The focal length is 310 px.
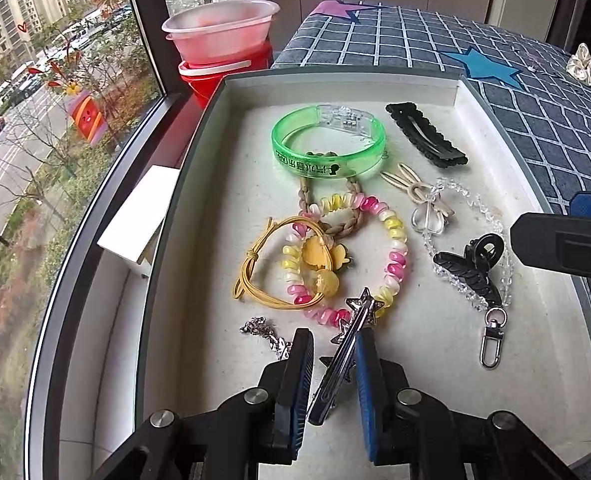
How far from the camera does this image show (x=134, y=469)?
2.03 inches

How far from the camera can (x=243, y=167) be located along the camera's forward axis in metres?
0.210

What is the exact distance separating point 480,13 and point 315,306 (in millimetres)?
1576

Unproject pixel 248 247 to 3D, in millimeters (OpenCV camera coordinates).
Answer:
(-27, 4, 172)

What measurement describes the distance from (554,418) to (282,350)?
0.149 meters

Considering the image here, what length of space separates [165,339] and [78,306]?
723mm

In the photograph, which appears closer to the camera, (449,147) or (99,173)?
(449,147)

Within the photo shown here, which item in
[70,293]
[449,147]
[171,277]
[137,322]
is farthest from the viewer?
[137,322]

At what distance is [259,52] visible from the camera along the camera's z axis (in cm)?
88.5

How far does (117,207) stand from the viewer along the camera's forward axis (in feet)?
2.599

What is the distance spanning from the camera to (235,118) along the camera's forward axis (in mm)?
245

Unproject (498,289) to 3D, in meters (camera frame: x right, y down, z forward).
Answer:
(0.109, 0.026, 0.139)

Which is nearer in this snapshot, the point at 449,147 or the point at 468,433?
the point at 468,433

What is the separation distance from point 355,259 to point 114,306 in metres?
0.859

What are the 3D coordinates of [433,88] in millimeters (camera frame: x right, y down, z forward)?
(116, -135, 227)

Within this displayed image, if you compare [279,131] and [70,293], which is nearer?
[279,131]

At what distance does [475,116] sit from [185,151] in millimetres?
1140

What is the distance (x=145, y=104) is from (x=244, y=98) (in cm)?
98.2

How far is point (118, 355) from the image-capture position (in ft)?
2.348

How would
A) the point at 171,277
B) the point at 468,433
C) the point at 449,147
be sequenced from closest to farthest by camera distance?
the point at 468,433
the point at 171,277
the point at 449,147

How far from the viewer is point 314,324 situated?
14.2cm

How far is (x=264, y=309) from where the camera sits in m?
0.150

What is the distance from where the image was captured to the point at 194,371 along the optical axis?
0.137 metres
